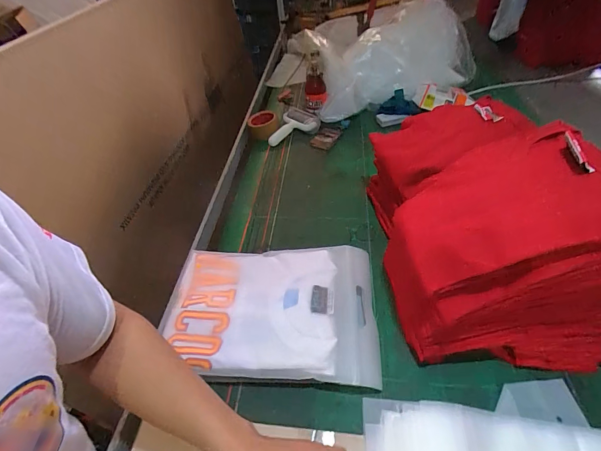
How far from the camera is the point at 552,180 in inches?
15.77

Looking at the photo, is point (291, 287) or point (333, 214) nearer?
point (291, 287)

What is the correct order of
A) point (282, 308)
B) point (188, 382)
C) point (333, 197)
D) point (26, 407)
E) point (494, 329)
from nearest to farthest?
point (26, 407) < point (188, 382) < point (494, 329) < point (282, 308) < point (333, 197)

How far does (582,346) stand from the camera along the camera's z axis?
0.48 metres

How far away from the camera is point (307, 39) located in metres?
1.28

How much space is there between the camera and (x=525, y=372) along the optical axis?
501 millimetres

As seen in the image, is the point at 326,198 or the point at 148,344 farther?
the point at 326,198

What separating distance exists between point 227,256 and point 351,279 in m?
0.24

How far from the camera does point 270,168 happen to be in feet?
3.26

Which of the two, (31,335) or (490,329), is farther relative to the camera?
(490,329)

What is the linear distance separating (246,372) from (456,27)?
130.1 centimetres

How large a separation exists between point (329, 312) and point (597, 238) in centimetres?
35.6

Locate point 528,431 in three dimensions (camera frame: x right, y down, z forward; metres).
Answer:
(0.296, 0.268, 0.428)

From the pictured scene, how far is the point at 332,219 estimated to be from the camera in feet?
3.09

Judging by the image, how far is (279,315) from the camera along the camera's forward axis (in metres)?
0.54

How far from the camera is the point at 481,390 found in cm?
49.5

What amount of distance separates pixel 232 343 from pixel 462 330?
0.34 m

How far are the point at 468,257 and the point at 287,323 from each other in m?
0.28

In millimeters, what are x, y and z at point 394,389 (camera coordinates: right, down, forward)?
(143, 250, 502)

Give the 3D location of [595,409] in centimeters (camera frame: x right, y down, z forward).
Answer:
(42.9, 26.8, 48.1)

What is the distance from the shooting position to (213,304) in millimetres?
563

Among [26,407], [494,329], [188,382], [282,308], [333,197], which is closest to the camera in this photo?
[26,407]

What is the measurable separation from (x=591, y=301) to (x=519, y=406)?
0.604 ft
